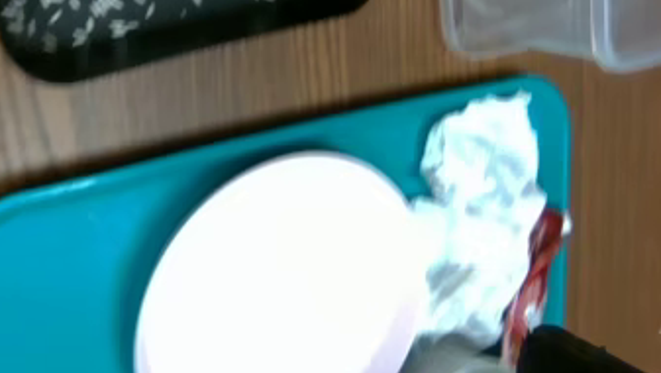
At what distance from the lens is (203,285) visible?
34.1 centimetres

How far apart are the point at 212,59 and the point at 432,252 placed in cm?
19.6

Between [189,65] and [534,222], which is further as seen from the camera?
[534,222]

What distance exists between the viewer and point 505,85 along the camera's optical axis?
430 millimetres

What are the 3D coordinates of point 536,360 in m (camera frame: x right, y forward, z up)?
(0.029, 0.100, -0.024)

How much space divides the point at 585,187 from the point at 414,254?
7.61 inches

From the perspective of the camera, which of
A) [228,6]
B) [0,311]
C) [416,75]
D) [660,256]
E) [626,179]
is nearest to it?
[0,311]

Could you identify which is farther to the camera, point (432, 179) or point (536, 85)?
point (536, 85)

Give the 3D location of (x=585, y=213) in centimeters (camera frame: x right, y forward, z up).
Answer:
(19.4, 54.1, -1.9)

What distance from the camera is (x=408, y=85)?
1.319ft

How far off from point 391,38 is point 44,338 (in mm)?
254

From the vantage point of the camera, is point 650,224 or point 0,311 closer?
point 0,311

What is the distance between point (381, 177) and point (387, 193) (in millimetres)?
12

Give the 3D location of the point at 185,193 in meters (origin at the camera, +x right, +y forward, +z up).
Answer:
(-0.076, 0.327, -0.004)

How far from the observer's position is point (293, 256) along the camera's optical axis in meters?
0.37

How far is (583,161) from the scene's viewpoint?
52.5 centimetres

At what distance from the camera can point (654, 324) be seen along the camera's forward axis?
2.111 feet

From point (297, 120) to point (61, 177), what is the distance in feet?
0.44

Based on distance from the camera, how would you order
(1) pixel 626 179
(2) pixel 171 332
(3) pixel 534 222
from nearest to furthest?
(2) pixel 171 332, (3) pixel 534 222, (1) pixel 626 179

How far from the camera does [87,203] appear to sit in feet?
0.97

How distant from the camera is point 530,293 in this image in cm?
48.8

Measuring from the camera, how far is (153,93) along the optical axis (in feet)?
1.00

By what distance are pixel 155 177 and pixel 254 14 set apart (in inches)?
3.83
